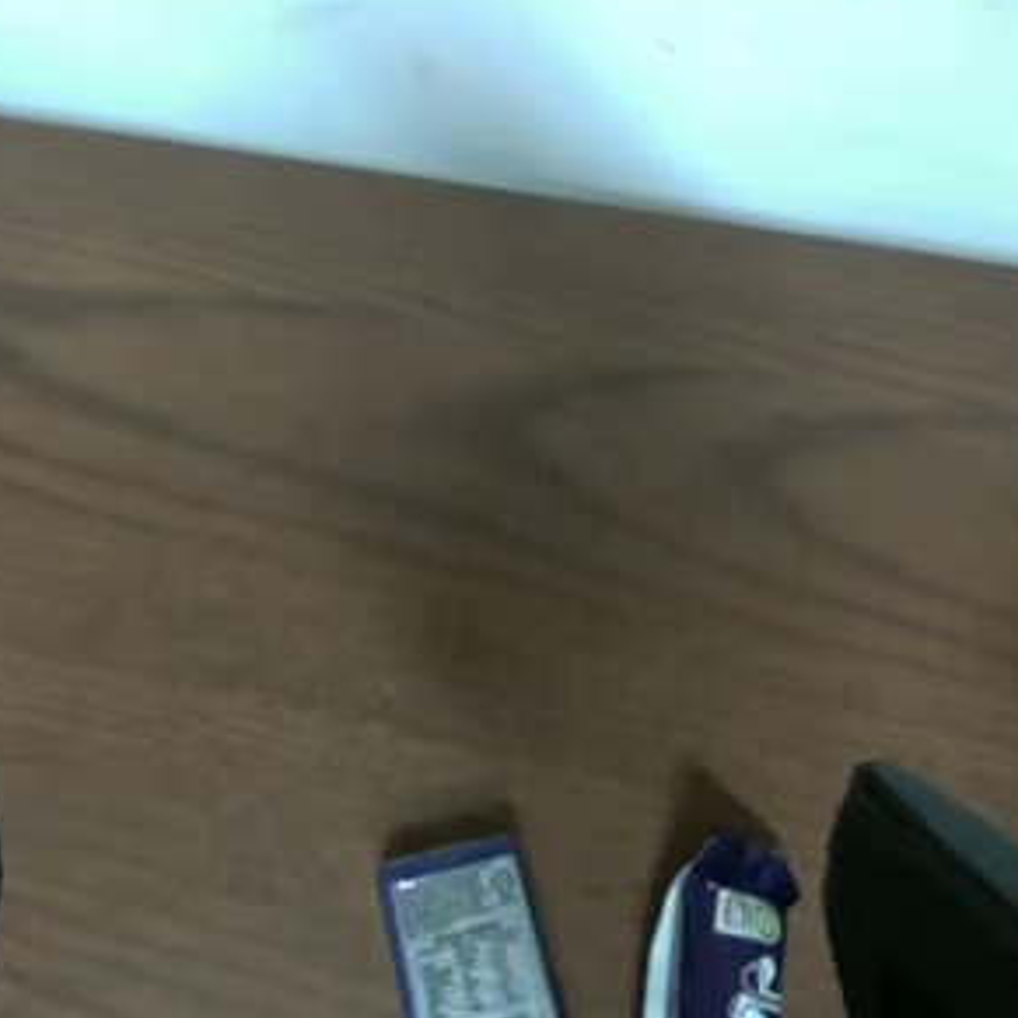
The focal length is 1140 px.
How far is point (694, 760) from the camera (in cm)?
33.8
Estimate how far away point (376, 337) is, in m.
0.408
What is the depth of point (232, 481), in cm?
38.3
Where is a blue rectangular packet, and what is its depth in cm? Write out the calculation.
Location: (718, 939)
Opposite edges: (654, 935), (786, 952)
Span in pixels = sqrt((786 - 654)^2 + (952 - 935)^2) = 133 px
True span: about 3.4 cm
Depth = focal length * true span / span in pixels = 1140 * 3.4 / 133 = 29.1 cm
